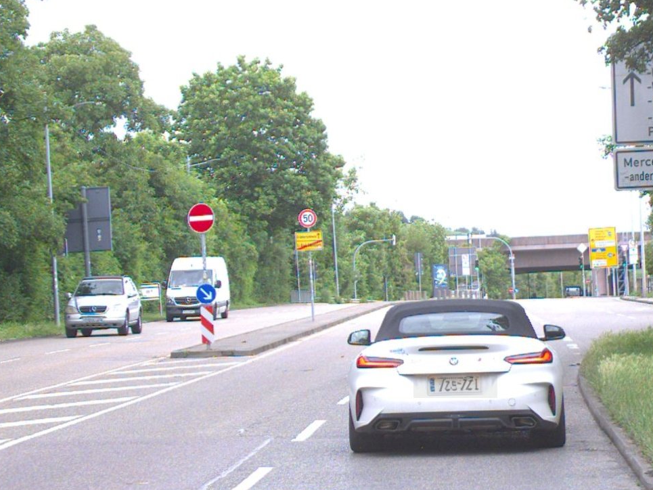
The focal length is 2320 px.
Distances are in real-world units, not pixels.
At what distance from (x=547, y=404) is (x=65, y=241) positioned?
54.9 metres

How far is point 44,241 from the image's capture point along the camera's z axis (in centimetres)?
7200

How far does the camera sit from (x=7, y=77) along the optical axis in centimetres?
6934

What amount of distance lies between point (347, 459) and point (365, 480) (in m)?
2.11

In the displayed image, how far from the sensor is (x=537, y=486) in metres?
16.9

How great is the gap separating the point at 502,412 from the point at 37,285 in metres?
55.3

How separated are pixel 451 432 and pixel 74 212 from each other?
55.0 meters

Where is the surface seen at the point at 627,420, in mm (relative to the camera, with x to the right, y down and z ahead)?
(2859, 1658, 21900)

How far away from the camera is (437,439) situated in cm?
1891

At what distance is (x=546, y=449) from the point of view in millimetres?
20305

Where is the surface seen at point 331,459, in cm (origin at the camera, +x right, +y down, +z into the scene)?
(5, 183, 1993)

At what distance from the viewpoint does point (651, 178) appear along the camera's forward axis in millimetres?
32590

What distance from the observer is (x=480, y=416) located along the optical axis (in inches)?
735

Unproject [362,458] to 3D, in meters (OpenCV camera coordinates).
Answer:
(0.31, 1.82, 19.85)

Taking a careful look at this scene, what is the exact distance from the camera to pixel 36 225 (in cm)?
6773

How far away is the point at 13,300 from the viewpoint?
70.3 meters
